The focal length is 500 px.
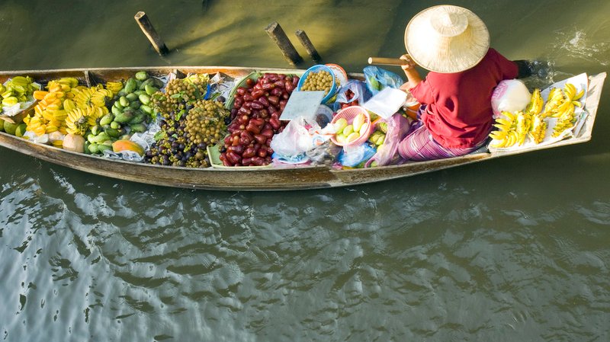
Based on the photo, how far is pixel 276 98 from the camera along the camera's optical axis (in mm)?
4750

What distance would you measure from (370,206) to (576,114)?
70.0 inches

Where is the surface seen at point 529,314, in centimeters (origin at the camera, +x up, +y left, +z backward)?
(-102, -159, -358)

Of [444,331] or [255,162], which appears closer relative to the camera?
[444,331]

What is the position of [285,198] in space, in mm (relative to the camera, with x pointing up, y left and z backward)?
(-261, 185, -4801)

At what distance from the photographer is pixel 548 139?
3.67 m

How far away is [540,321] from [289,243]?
2.06m

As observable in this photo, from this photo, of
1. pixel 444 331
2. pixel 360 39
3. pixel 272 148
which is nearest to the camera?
pixel 444 331

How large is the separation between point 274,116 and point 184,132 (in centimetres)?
89

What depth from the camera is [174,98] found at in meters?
4.98

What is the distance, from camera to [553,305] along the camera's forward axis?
357cm

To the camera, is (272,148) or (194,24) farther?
(194,24)

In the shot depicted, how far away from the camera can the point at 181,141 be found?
4816 mm

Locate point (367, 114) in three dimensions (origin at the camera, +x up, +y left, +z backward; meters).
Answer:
(0.47, -0.52, -4.21)

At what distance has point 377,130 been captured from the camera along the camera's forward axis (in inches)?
169

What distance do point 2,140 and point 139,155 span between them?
1.80 metres

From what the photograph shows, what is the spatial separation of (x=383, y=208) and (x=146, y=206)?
2.39 meters

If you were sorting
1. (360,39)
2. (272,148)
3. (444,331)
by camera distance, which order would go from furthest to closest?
1. (360,39)
2. (272,148)
3. (444,331)

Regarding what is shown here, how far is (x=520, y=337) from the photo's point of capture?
351 centimetres

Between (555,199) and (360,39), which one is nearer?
(555,199)

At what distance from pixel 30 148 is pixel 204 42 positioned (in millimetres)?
2536

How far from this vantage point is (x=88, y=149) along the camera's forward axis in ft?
17.0

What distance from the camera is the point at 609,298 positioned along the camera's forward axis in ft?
11.5
